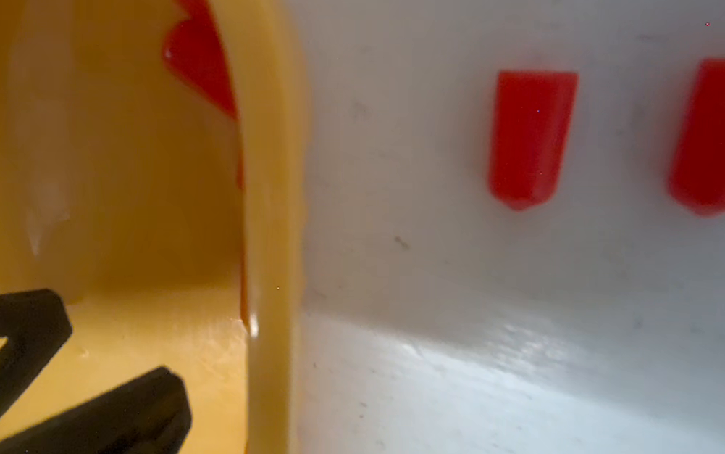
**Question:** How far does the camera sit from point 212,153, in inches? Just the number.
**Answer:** 4.6

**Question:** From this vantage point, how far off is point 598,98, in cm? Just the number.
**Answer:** 10.3

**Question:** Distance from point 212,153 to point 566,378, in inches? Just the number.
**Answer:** 3.7

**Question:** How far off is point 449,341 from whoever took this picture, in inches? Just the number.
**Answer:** 4.8

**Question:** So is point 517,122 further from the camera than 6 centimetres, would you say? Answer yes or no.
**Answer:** yes

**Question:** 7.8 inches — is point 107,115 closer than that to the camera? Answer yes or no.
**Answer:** yes

